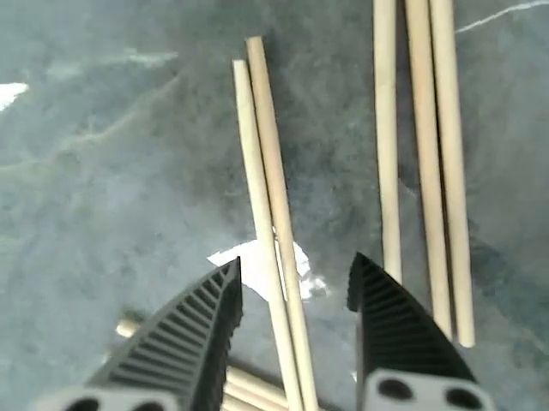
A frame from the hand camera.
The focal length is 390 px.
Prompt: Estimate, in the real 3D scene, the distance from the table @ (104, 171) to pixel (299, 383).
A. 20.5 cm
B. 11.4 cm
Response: B.

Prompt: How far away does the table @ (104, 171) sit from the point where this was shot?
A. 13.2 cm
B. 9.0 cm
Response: A.

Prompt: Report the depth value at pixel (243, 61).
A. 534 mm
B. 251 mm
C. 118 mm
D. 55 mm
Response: C.

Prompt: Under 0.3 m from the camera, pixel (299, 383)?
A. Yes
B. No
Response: A.

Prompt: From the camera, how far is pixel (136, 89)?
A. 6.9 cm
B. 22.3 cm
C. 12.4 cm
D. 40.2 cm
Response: C.

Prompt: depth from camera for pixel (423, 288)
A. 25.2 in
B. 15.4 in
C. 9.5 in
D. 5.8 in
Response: D.

